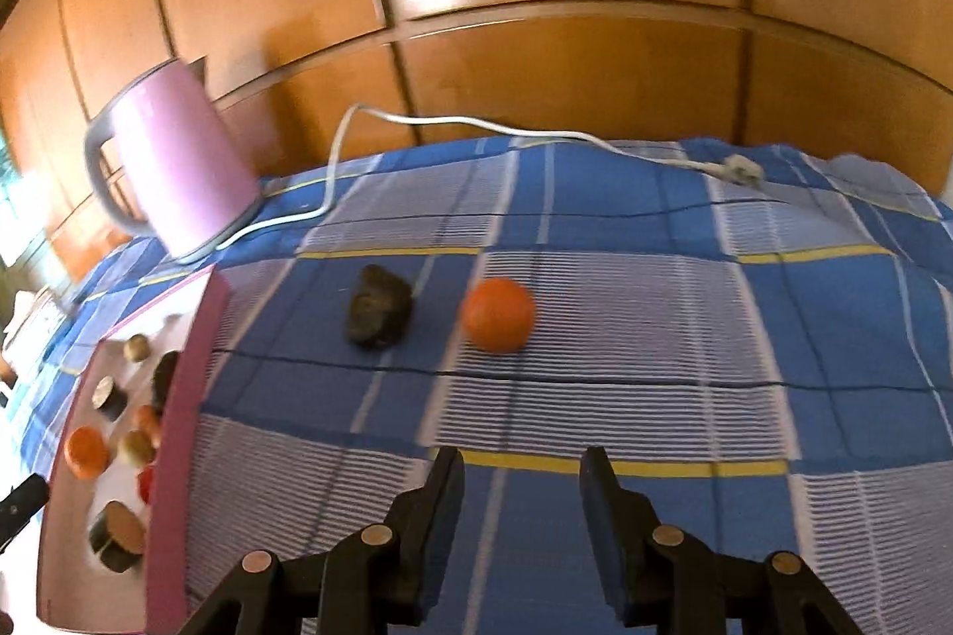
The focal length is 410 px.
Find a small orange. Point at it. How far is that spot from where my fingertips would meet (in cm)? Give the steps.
Where the fingertips would meet: pixel (524, 461), depth: about 12.9 cm
Small orange: pixel (498, 312), depth: about 19.3 cm
Forward = object depth - fingertip depth = 19.3 - 12.9 = 6.4 cm
Right of the fingertips: about -1.2 cm
Down from the fingertips: about -5.4 cm
Total distance = sqrt(forward^2 + right^2 + down^2) = sqrt(6.4^2 + (-1.2)^2 + (-5.4)^2) = 8.5 cm
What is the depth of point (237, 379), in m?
0.220
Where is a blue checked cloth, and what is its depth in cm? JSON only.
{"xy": [811, 363], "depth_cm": 18.5}
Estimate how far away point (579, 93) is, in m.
0.381
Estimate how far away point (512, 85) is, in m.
0.382
